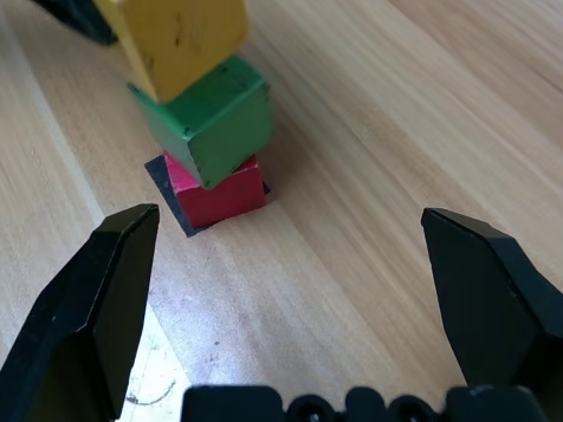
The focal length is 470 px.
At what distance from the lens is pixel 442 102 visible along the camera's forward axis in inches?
10.53

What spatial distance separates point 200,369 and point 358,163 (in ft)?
0.430

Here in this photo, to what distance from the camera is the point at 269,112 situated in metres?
0.197

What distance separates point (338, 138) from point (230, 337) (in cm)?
12.1

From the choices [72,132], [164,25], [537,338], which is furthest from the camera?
[72,132]

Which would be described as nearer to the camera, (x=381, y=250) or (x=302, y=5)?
(x=381, y=250)

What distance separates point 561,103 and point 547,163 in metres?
0.042

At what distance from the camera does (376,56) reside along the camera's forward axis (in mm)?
285

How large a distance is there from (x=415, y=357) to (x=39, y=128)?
0.241 metres

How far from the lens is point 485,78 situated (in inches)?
10.76

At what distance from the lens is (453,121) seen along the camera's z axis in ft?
0.857

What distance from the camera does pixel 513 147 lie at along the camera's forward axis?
0.252 m

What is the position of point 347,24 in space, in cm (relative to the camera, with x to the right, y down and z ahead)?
(4.2, -12.0, 29.8)

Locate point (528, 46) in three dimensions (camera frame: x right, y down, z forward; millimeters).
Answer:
(146, -98, 282)

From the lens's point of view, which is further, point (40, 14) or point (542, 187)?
point (40, 14)

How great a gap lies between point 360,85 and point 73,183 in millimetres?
173

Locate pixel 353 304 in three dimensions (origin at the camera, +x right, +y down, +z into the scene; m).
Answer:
(0.033, 0.043, 0.218)

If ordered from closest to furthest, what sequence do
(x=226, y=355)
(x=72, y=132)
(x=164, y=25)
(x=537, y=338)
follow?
(x=537, y=338) < (x=164, y=25) < (x=226, y=355) < (x=72, y=132)

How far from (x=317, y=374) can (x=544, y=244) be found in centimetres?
12.4

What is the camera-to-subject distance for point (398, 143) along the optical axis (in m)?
0.257

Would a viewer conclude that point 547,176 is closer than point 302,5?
Yes

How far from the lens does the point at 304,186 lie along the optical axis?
247 mm

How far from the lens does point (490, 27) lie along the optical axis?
29.0 cm
